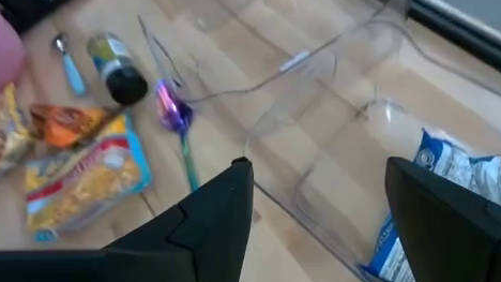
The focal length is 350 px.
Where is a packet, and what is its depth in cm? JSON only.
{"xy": [495, 179], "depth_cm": 26.5}
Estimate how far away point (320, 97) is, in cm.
38.5
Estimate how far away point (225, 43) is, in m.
0.457
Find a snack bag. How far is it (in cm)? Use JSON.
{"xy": [78, 180], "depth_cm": 34.5}
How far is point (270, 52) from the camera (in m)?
0.432
